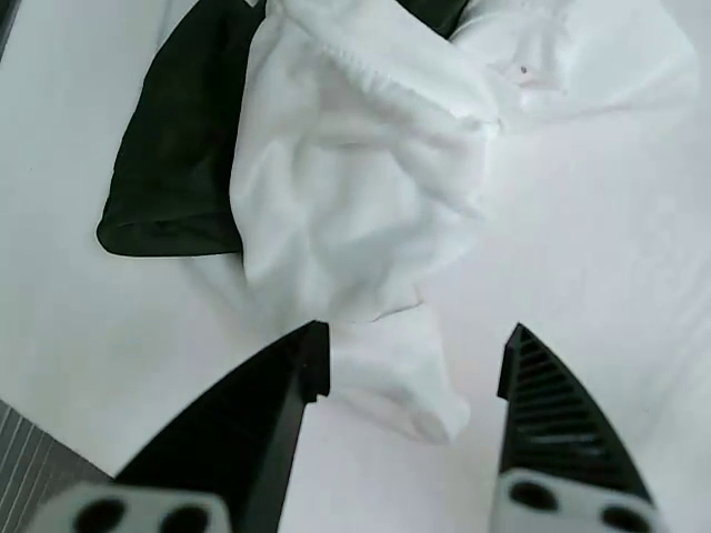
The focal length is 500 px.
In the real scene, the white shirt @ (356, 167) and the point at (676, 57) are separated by 146 mm, point to point.
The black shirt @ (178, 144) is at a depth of 250 mm.
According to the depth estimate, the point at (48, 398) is 304 mm from the camera.
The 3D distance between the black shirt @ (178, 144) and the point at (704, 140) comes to 240 mm.
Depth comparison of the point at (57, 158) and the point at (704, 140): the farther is the point at (57, 158).
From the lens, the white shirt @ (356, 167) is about 202 mm away.
